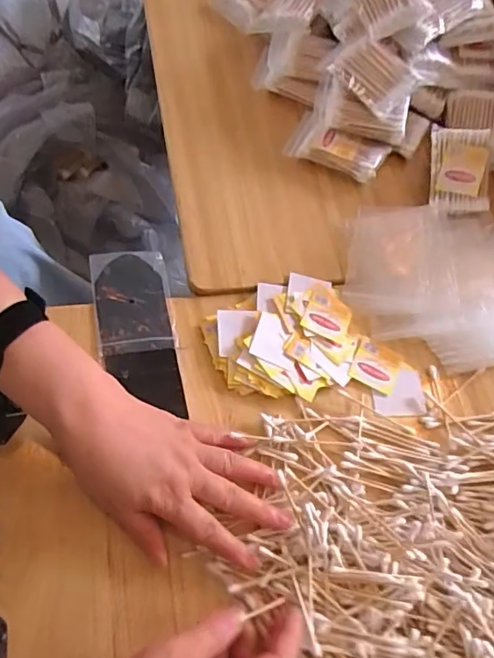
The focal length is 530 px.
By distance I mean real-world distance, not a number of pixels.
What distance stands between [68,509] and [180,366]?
14.5 centimetres

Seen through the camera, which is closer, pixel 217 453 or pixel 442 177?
pixel 217 453

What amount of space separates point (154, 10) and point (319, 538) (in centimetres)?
61.3

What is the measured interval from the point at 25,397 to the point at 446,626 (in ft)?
1.04

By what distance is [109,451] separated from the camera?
338 millimetres

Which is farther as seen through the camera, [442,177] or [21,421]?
[442,177]

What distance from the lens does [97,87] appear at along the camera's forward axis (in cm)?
117.1

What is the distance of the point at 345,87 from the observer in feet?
1.82

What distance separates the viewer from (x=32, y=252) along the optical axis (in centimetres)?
50.5

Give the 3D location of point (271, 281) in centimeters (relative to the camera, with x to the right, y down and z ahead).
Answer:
(2.0, -4.1, 48.7)

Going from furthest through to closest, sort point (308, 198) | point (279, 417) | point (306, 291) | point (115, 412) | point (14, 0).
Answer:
point (14, 0) > point (308, 198) > point (306, 291) > point (279, 417) > point (115, 412)

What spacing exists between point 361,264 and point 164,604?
333mm

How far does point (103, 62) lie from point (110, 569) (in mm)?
1136

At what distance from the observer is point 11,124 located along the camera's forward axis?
0.96m

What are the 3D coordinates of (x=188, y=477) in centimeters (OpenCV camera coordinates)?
(-4.2, 10.4, 36.3)

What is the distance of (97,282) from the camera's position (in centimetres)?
46.4

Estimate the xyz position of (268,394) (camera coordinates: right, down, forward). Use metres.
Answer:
(0.016, 0.055, 0.437)

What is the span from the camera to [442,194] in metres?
0.54

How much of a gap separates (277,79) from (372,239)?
20.7cm

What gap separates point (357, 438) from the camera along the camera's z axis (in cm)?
43.0

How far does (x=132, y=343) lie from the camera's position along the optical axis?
1.440 ft

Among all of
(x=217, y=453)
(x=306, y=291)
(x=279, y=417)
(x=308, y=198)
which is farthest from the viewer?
(x=308, y=198)
